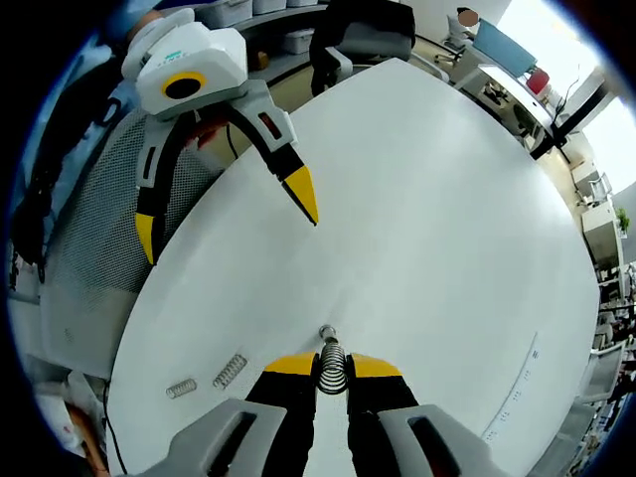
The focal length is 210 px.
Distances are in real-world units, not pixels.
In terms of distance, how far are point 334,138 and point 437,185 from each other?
6.33 inches

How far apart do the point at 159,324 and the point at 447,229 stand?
39.3 centimetres

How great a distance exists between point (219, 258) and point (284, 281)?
0.081 meters

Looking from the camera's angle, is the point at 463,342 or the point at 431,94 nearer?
the point at 463,342

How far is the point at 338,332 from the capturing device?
20.8cm

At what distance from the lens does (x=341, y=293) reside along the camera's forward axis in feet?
0.715

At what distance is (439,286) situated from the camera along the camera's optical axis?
226 mm

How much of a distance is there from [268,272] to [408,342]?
6.82 inches

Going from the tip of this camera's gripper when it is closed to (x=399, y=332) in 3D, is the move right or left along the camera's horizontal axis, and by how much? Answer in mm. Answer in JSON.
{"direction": "right", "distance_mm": 77}

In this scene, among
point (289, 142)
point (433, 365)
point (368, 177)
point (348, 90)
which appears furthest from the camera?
point (348, 90)

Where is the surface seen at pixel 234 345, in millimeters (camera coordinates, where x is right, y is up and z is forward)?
(-100, -100, 197)

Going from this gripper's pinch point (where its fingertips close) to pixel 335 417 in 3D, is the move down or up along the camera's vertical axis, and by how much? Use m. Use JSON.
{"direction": "down", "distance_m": 0.124}

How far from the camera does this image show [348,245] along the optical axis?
23.0 centimetres

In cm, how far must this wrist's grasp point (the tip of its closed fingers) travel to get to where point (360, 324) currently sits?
9.3

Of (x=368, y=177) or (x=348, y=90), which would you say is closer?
(x=368, y=177)

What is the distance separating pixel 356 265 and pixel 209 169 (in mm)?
235

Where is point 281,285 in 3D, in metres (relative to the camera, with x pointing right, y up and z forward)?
(-0.047, -0.034, 0.216)

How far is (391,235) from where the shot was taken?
9.32 inches

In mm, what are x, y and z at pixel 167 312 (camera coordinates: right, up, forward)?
(-195, -73, 198)

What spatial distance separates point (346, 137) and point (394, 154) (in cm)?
7.2

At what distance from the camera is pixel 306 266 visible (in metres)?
0.222

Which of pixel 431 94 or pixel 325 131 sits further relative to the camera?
pixel 431 94

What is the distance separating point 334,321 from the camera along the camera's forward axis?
0.211 meters

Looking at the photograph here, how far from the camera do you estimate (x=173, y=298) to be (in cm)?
20.2

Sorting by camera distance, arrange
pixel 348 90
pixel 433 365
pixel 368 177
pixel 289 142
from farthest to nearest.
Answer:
pixel 348 90
pixel 368 177
pixel 433 365
pixel 289 142

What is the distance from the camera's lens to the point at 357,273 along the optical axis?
224 mm

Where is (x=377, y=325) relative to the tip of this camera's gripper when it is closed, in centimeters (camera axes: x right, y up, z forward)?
(5.0, -1.6, 8.7)
